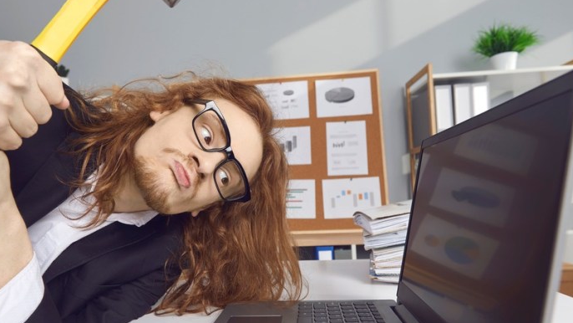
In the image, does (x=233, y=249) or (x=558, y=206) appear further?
(x=233, y=249)

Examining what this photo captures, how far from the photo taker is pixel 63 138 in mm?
1008

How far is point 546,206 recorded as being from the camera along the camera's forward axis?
409mm

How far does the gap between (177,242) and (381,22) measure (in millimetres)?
1945

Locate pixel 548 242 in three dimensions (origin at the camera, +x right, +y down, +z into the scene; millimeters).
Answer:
(214, 67, 395)

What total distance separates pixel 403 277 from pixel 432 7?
6.90 ft

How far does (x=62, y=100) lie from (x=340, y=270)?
3.16 feet

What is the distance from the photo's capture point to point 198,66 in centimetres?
263

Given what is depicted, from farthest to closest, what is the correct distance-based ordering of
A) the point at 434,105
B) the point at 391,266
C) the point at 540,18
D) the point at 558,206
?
the point at 540,18 → the point at 434,105 → the point at 391,266 → the point at 558,206

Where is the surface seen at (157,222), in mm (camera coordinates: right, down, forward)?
(-358, 167, 1188)

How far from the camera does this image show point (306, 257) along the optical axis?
243 centimetres

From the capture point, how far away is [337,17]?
2.61 meters

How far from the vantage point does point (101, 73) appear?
2.61m

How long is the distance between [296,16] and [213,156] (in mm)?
1758

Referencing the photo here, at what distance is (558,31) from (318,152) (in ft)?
4.66

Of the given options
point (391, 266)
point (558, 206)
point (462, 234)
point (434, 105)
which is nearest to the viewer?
point (558, 206)

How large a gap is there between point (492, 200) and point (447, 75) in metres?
1.78

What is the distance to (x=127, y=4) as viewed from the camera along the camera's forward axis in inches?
103

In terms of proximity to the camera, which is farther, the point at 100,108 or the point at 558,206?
the point at 100,108

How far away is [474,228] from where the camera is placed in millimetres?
582

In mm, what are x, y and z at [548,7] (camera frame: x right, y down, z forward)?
(1387, -826, 2578)

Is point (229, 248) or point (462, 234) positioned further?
point (229, 248)

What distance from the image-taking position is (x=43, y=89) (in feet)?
1.66
